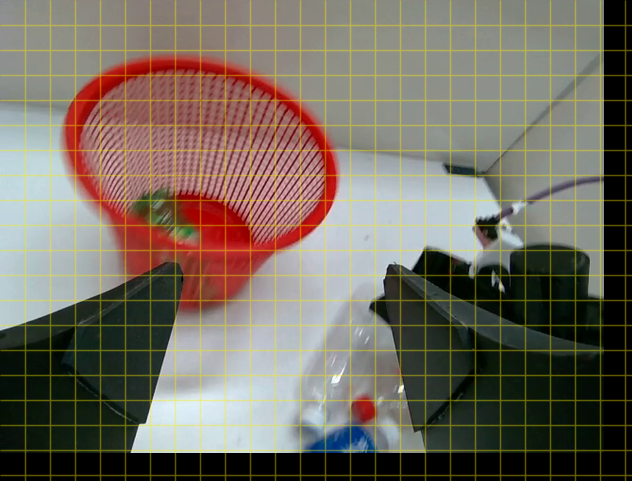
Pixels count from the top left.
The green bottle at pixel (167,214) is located 376 millimetres from the end effector's fingertips.
